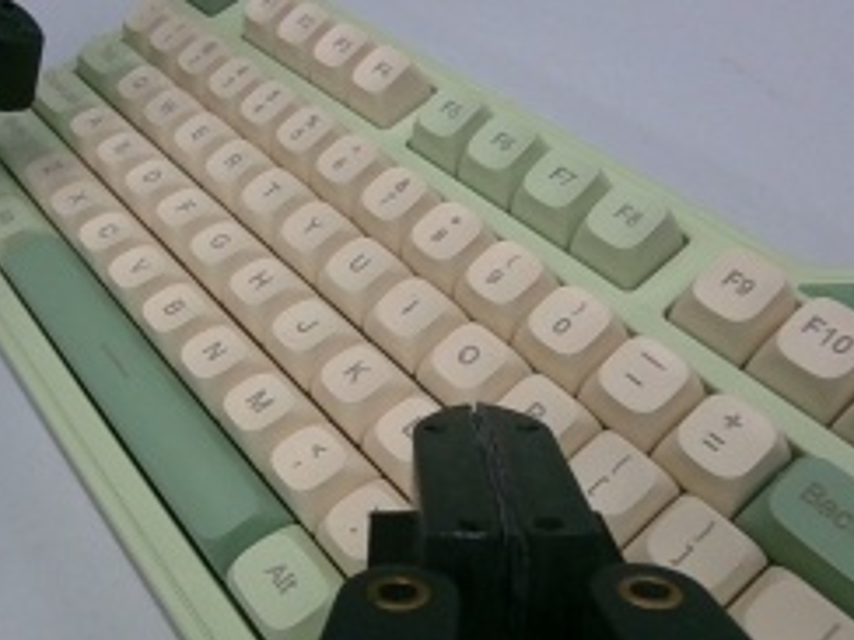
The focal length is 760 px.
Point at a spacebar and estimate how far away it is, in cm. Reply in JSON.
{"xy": [225, 508], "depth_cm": 14.9}
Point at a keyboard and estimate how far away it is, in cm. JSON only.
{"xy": [281, 246], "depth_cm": 18.7}
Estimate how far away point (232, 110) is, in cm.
21.7
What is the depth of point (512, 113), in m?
0.186
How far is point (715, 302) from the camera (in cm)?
14.7
